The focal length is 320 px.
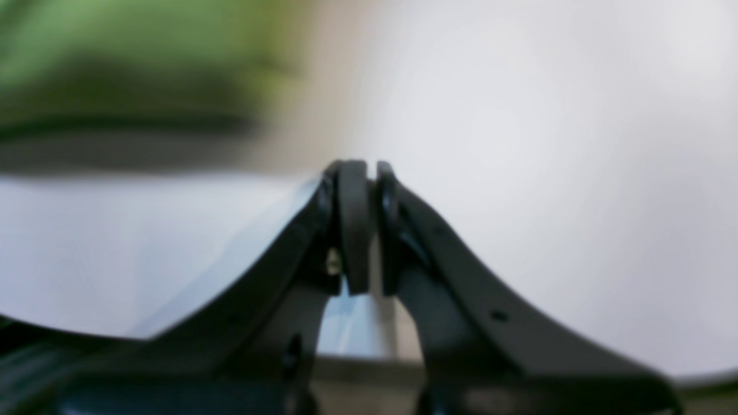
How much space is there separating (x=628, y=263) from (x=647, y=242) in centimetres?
1.0

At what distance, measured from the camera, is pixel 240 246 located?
0.121m

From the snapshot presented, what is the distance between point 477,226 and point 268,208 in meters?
0.078

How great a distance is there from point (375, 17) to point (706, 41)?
0.380ft

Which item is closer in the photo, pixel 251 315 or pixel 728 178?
pixel 251 315

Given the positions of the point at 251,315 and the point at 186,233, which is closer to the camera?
the point at 251,315

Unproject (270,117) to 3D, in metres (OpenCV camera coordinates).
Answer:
(-0.036, -0.033, 0.116)

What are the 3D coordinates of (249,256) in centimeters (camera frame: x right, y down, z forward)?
(-4.6, 1.9, 12.1)

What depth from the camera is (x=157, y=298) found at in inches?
4.89

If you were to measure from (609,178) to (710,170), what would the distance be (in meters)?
0.036

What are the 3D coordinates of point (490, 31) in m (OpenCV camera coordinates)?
(0.042, -0.062, 0.110)

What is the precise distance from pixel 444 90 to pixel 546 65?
36 millimetres

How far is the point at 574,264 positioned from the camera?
0.117 meters

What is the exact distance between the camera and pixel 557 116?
0.111m

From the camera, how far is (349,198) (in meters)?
0.097

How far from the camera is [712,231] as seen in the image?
114 millimetres

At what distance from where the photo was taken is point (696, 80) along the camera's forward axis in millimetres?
109

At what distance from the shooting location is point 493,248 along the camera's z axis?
0.118m

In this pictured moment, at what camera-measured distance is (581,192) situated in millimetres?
114

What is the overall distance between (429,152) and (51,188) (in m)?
0.146
